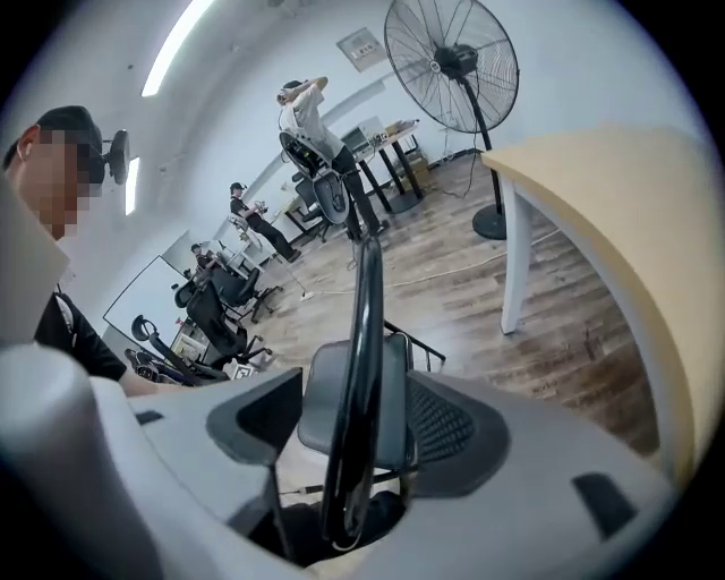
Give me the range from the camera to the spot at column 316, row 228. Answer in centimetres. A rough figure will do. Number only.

339

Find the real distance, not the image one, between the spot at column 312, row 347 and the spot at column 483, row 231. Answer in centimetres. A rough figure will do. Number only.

158

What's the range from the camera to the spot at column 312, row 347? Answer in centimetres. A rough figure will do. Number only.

136

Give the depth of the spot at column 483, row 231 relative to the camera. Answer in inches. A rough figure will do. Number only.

39

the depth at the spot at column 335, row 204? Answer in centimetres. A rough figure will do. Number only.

150

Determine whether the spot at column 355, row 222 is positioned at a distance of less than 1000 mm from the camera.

no

